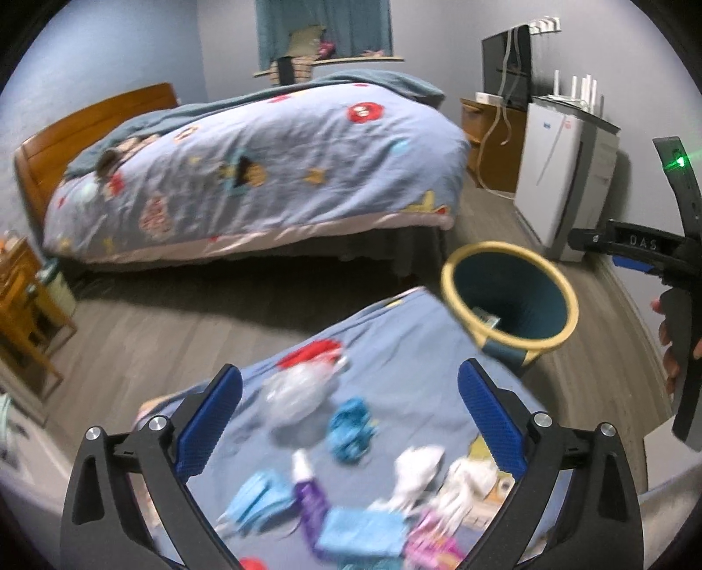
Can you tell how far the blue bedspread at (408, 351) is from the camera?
About 0.360 m.
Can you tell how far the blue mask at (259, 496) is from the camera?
About 0.209 m.
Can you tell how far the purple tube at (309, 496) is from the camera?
About 0.213 m.
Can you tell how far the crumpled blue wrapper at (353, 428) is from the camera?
About 0.267 m.
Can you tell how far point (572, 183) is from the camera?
About 0.629 m.
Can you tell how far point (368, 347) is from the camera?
About 0.370 m.
